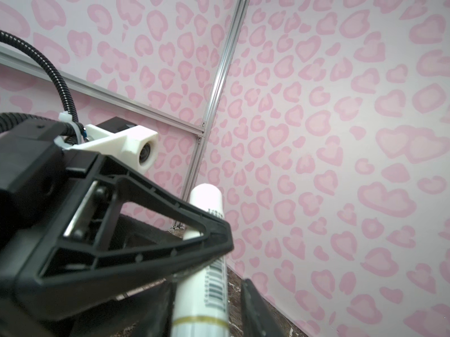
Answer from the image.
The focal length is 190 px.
Give the straight-line distance between the white tube near (x=201, y=303) and the tool tip. Give it in inches. Return JSON.
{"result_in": 0.6}
